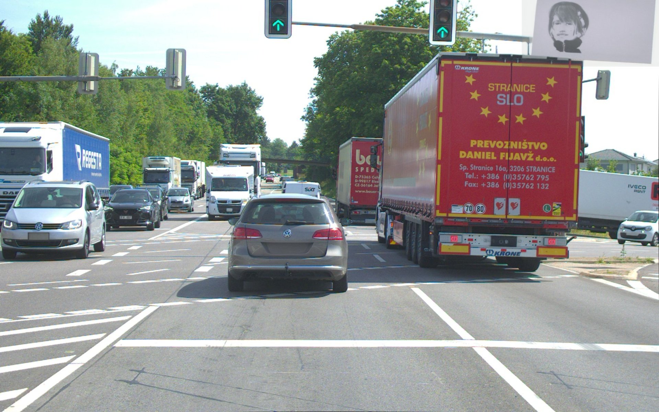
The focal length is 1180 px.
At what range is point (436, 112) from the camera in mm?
22811

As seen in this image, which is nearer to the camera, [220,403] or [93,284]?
[220,403]

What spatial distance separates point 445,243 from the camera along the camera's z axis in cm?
2106

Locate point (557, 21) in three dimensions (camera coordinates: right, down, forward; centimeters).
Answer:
(544, -424, 2781)

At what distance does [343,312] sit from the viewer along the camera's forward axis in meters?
14.6

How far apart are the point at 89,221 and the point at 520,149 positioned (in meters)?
10.1

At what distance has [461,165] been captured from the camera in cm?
2038

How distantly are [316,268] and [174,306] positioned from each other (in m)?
2.06

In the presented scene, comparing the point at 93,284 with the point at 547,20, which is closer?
the point at 93,284

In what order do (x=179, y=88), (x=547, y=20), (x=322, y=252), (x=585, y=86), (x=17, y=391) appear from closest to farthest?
1. (x=17, y=391)
2. (x=322, y=252)
3. (x=585, y=86)
4. (x=547, y=20)
5. (x=179, y=88)

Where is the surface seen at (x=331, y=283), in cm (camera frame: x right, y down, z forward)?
(6, 116, 1669)

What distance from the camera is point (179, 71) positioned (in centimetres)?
3832

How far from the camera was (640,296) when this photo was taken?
722 inches

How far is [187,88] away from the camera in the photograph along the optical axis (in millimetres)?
38259

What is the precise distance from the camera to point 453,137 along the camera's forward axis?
20357 mm

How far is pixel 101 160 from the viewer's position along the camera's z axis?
5157cm

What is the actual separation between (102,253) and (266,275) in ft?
37.6

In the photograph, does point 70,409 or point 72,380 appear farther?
point 72,380

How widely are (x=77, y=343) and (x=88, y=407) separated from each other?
354 centimetres

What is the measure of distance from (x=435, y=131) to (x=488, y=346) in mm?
11453

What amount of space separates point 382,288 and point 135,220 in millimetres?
25534

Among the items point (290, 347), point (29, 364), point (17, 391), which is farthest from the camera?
point (290, 347)

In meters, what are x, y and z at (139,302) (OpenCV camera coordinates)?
(-2.52, 1.34, 15.80)
